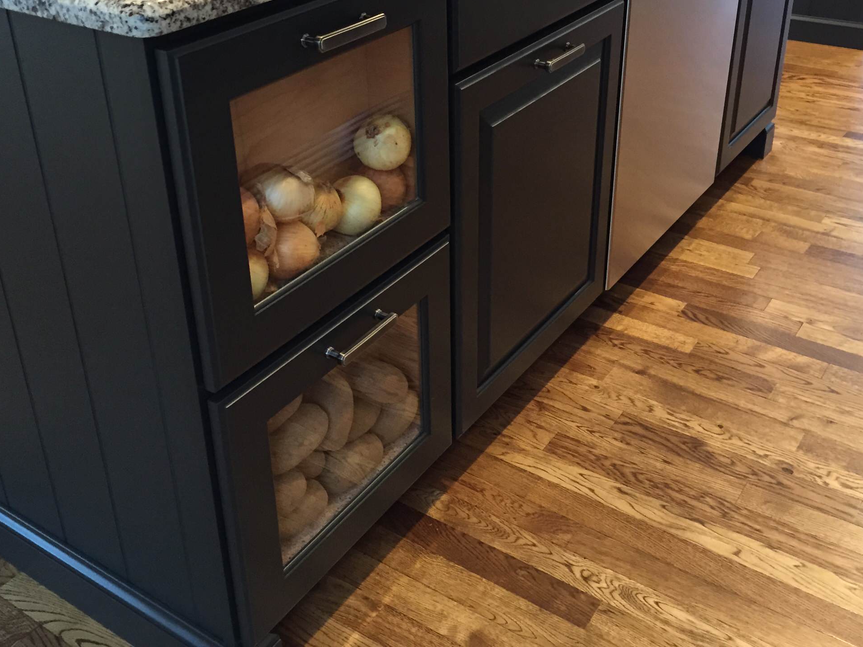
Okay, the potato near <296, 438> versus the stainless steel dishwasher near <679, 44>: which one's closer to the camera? The potato.
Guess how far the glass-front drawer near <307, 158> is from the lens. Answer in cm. 170.5 centimetres.
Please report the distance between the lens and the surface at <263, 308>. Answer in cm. 164.0 centimetres.
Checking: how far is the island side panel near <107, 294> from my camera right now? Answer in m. 1.641 metres.
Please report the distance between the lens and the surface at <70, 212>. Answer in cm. 162.4 centimetres.
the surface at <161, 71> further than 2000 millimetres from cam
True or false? False.
